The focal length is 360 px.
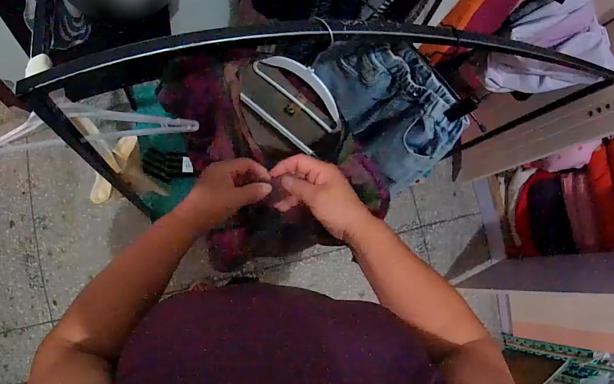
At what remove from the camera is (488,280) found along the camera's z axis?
1692 millimetres

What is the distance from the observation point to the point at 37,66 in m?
0.320

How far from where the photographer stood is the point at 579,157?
47.39 inches

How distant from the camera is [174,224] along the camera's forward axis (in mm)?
390

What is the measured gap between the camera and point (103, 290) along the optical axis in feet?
1.069

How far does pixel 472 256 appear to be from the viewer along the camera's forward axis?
172.8 centimetres

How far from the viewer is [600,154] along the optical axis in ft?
3.910

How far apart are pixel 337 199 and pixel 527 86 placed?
2.970 feet

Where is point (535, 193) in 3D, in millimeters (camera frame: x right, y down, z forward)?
(1132, -39, 1514)

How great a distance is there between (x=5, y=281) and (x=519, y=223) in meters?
2.378

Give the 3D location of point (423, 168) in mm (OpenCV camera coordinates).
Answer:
(229, -51, 677)

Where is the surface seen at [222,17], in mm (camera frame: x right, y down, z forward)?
(-299, -660, 1195)

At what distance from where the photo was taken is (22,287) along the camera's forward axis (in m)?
1.072

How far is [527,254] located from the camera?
1.530 meters
